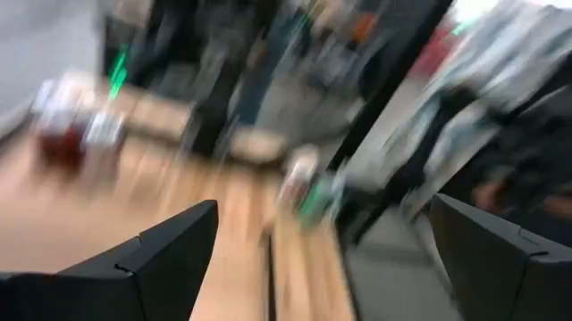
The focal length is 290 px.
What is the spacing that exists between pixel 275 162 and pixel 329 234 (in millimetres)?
253

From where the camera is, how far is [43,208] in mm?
499

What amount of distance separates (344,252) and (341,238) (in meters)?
0.045

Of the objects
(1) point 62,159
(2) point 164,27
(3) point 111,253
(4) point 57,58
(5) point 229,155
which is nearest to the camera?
(3) point 111,253

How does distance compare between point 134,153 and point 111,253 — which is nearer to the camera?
point 111,253

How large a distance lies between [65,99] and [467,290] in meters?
0.686

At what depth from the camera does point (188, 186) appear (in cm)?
67.3

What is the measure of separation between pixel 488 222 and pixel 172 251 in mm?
87

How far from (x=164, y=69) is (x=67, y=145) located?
35.7 cm

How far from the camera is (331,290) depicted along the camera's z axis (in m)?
0.614

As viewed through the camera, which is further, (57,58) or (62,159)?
(57,58)

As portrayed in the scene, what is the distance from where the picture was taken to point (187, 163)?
0.731 meters

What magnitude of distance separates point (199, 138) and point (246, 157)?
14.8 centimetres

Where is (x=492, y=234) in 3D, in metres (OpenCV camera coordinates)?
(0.055, 0.019, 0.077)

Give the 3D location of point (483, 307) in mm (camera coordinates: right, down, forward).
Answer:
(56, 41, 82)

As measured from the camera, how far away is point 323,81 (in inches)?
112.50

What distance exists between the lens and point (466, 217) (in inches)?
3.43

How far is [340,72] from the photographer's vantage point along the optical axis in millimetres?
2800

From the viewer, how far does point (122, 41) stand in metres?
0.333

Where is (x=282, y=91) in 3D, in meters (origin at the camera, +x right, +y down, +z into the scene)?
(-0.056, -0.818, 3.308)

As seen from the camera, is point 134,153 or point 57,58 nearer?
point 134,153

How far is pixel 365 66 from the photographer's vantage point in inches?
105.96

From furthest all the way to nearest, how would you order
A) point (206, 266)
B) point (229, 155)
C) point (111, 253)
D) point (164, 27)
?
point (229, 155)
point (164, 27)
point (206, 266)
point (111, 253)
